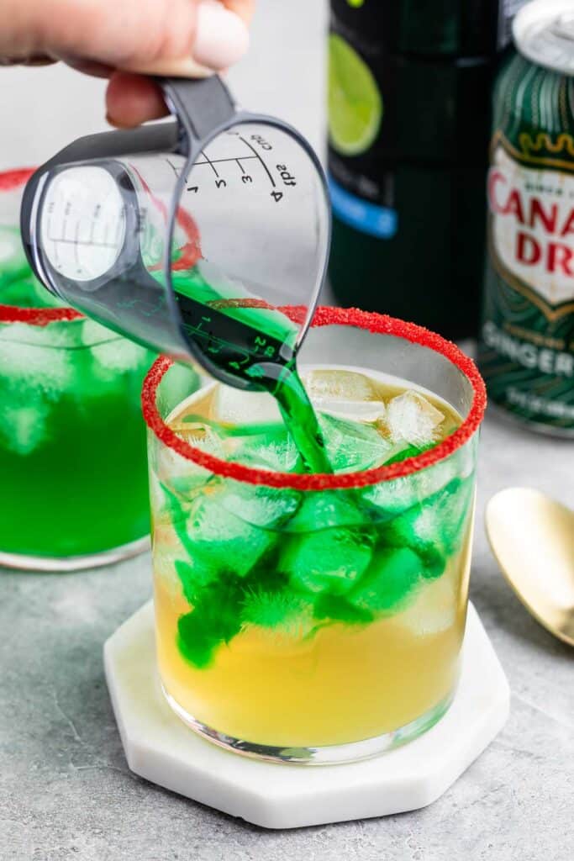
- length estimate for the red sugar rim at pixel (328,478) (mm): 80
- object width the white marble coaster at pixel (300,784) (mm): 92
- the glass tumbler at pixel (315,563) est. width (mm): 79
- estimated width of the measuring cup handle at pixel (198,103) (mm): 14
